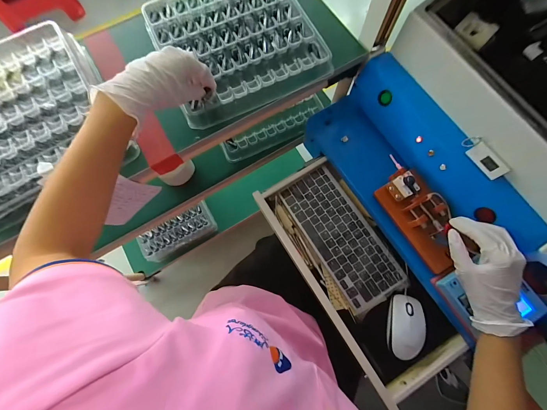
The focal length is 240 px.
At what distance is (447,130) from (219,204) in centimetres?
73.0

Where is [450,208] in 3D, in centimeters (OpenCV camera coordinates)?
(30.0, 0.6, 41.5)

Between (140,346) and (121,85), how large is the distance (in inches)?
10.04

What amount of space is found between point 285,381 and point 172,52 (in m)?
0.378

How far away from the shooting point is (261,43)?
405 millimetres

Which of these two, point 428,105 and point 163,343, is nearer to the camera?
point 163,343

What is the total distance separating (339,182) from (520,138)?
0.271 m

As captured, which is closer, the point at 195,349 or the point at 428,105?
the point at 195,349

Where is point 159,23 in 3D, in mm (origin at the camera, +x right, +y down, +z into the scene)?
(-195, -310, 418)

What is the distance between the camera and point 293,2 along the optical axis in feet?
1.383

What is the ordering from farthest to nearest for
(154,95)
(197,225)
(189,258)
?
1. (189,258)
2. (197,225)
3. (154,95)

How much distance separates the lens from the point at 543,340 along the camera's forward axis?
360mm

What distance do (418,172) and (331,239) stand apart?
19.7 cm

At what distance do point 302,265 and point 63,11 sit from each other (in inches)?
73.55

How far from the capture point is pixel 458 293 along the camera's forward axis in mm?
369

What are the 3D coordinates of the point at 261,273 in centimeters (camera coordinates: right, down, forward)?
(-2.4, 14.6, 51.9)

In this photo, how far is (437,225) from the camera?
0.397 m

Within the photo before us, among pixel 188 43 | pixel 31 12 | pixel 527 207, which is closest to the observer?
pixel 527 207

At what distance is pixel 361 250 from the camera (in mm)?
477

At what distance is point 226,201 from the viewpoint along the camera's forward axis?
0.925 m

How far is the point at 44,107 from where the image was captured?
357 mm

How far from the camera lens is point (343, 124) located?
1.615 ft

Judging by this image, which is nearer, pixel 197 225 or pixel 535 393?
pixel 535 393
